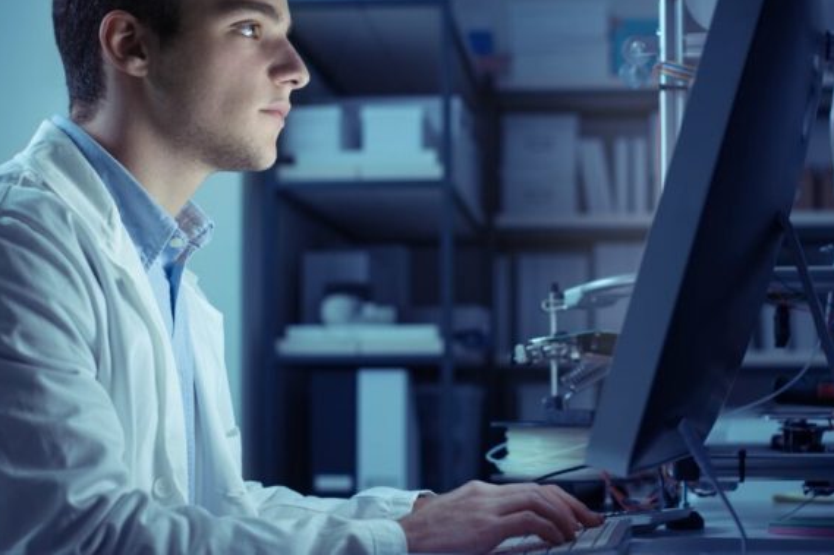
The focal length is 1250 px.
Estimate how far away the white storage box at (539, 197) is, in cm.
379.1
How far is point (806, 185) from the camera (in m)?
3.674
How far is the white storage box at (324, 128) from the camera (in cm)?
293.6
